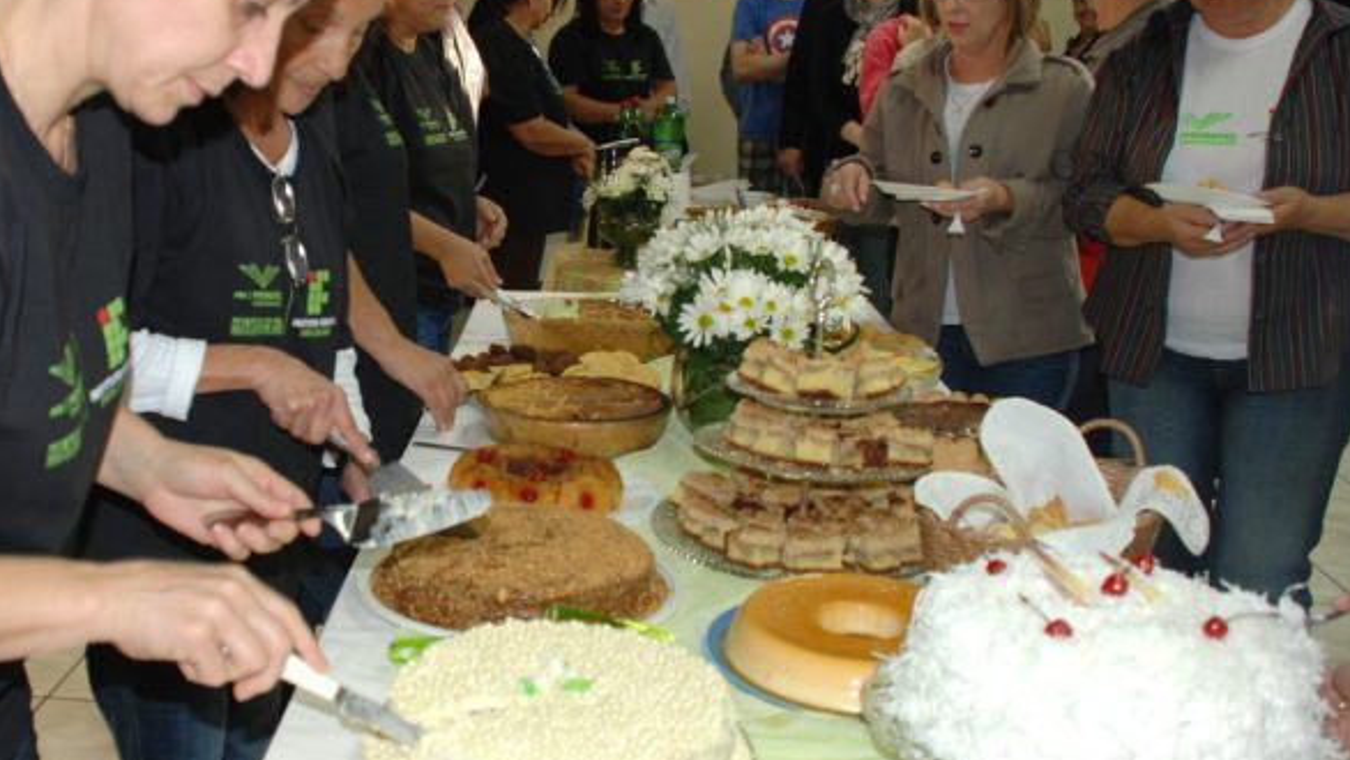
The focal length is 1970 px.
Measured end to end, the baked pastry at pixel (521, 570) is approximately 0.25m.
The longest measurement of the white plate at pixel (438, 629) is around 0.28m.
The depth of the cake knife at pixel (395, 514) is 1.66m.
